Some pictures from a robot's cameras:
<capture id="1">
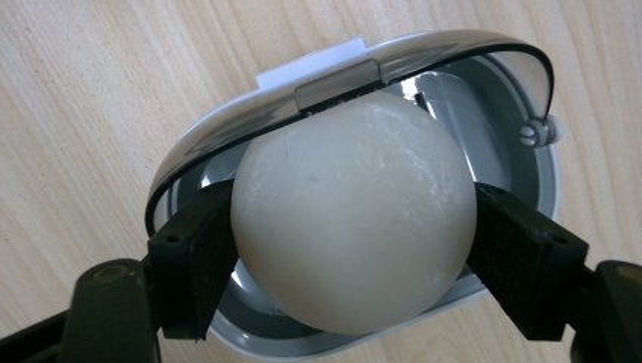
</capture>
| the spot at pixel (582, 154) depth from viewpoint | 16.0 centimeters |
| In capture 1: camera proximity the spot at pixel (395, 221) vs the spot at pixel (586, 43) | the spot at pixel (395, 221) |
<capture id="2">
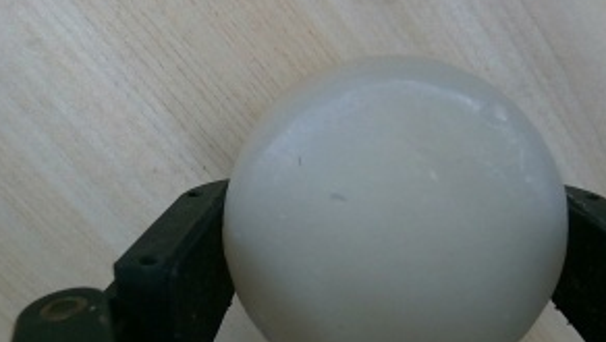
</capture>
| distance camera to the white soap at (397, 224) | 7.3 centimeters |
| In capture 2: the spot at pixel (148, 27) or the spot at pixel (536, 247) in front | the spot at pixel (536, 247) |
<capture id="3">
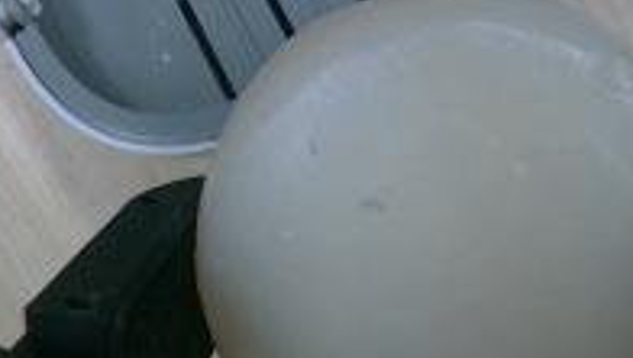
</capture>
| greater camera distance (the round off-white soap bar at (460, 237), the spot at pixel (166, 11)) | the spot at pixel (166, 11) |
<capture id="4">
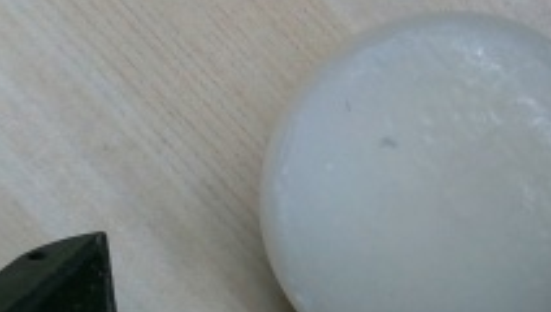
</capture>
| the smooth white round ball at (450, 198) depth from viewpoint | 8.8 centimeters |
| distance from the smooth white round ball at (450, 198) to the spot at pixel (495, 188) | 0.7 centimeters |
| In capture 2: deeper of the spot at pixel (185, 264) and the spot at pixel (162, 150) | the spot at pixel (162, 150) |
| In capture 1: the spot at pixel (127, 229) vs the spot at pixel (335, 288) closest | the spot at pixel (335, 288) |
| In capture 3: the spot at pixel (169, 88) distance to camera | 16.5 centimeters |
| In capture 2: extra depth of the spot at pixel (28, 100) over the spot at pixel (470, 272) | 5.5 centimeters |
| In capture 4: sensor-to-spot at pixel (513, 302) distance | 8.7 centimeters |
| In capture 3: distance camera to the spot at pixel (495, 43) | 7.2 centimeters |
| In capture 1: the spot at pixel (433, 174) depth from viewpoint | 7.5 centimeters |
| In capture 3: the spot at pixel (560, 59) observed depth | 7.2 centimeters |
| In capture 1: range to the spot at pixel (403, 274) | 7.9 centimeters |
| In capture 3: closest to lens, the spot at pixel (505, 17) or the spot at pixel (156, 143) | the spot at pixel (505, 17) |
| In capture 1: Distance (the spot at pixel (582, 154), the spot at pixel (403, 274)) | 14.0 centimeters |
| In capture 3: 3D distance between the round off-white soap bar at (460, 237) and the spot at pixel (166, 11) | 11.3 centimeters |
